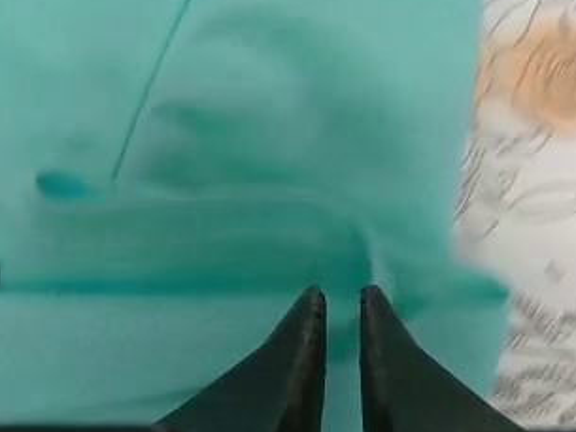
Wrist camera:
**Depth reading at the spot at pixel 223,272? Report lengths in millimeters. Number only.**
198

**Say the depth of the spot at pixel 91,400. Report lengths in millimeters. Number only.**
203

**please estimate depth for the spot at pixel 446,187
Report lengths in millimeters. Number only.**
188

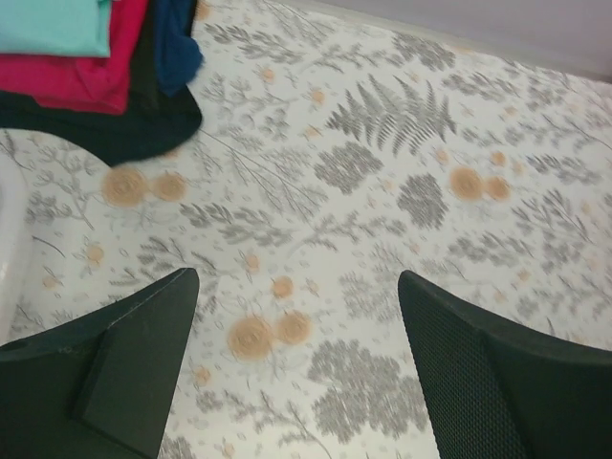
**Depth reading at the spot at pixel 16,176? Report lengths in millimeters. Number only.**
327

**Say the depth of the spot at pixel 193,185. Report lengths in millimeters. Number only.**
360

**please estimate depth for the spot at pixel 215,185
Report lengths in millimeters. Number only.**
364

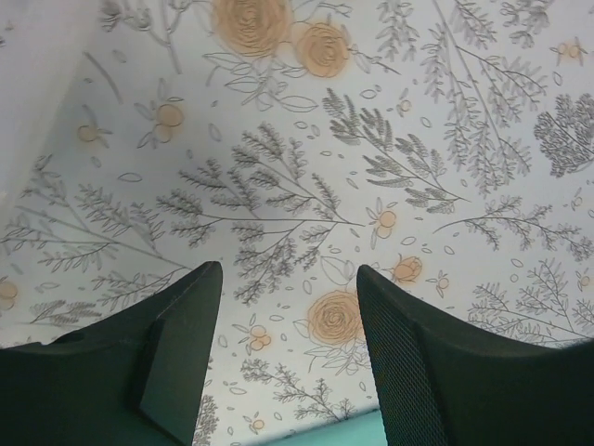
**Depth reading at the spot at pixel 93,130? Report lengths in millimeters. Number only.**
184

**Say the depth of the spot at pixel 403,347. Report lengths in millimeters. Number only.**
86

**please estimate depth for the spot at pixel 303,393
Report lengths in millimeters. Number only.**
248

